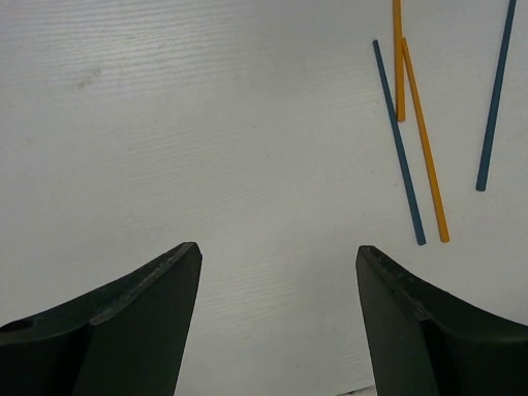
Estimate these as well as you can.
> Would a gripper entering from the left border of the photo reach the blue chopstick at [411, 194] sooner than one entering from the right border?
No.
> From the camera's perspective, should a hand pushing the blue chopstick at [411, 194] sideways toward the gripper start on its right or left side?
Right.
> In a list sorted by decreasing x-coordinate, would an object exactly at the image centre come before or after the orange chopstick at [438, 207]?
After.
